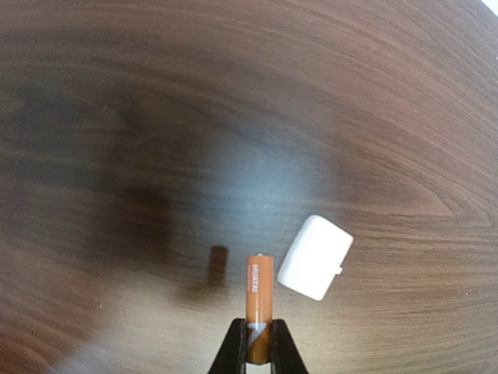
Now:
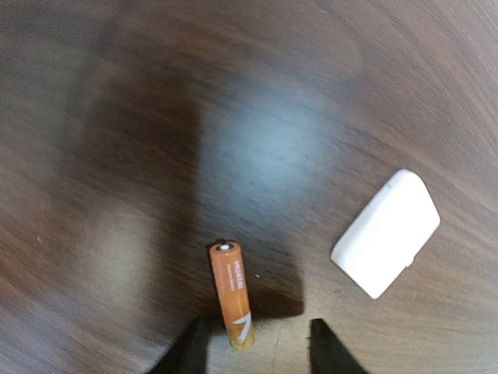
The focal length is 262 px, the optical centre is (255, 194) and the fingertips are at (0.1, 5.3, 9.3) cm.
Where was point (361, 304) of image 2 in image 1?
[313, 306]
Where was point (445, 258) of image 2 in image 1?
[373, 261]
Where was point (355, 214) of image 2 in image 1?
[286, 251]
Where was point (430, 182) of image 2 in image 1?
[337, 215]
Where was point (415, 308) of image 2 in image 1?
[363, 302]
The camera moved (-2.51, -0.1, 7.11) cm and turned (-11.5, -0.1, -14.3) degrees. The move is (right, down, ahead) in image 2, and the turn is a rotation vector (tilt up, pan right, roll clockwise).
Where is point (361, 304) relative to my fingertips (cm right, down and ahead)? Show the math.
Match in image 1: (313, 306)
Lens distortion: too large to triangulate
Depth by eye ≈ 10.8 cm
Right of the camera ≈ 4.9 cm
Down from the camera ≈ 5.1 cm
Offset = (right, down, depth) - fingertips = (4.9, 5.1, 10.8) - (0.1, 5.3, 9.3) = (4.8, -0.2, 1.5) cm
Between the fingers? no
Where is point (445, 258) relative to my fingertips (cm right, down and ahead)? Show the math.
Match in image 1: (373, 261)
Lens distortion: too large to triangulate
Depth by eye ≈ 11.3 cm
Right of the camera ≈ 10.2 cm
Down from the camera ≈ 3.4 cm
Offset = (right, down, depth) - fingertips = (10.2, 3.4, 11.3) - (0.1, 5.3, 9.3) = (10.1, -1.9, 2.0) cm
Between the fingers? no
